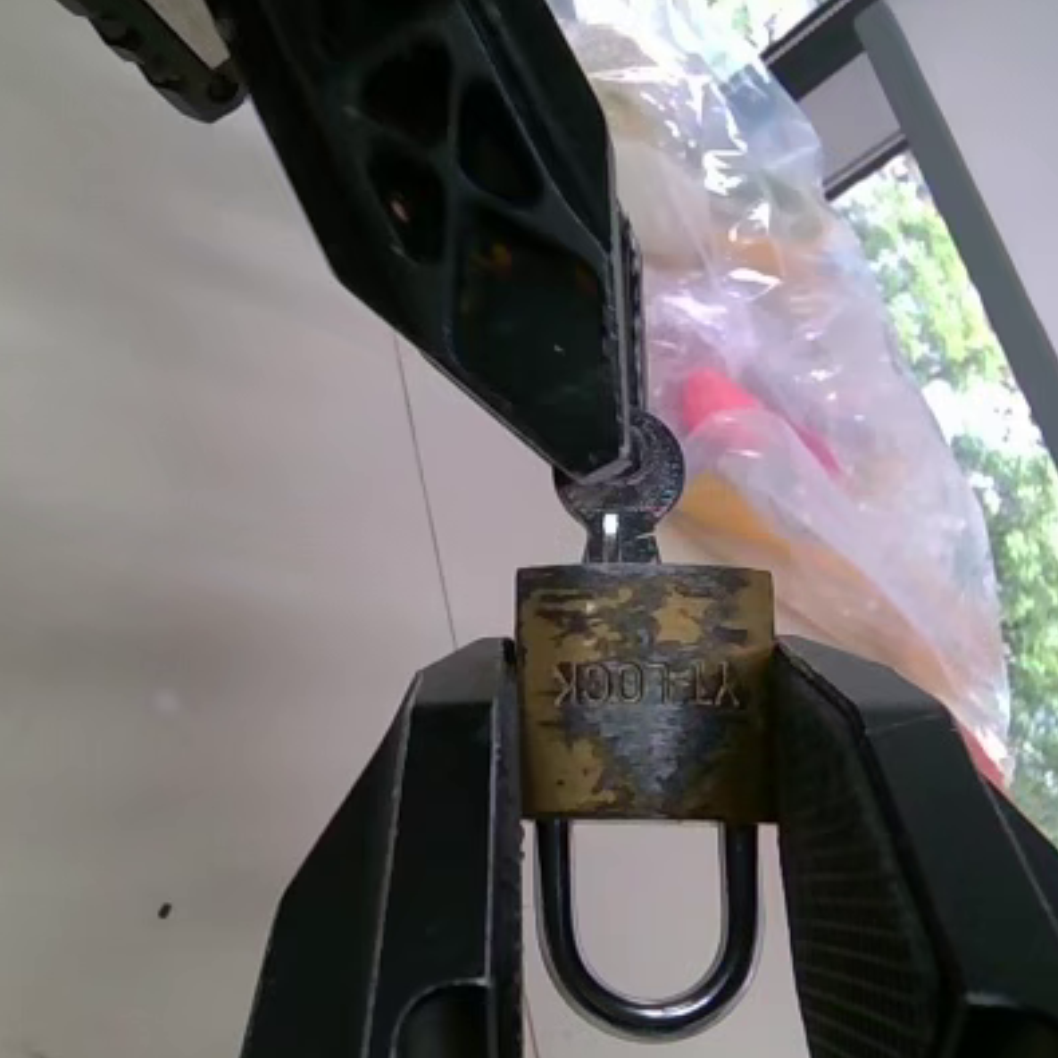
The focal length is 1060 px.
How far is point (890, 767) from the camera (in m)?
0.070
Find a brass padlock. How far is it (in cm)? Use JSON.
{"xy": [644, 660], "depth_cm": 9.4}
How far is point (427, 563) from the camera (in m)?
0.340
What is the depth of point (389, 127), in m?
0.089
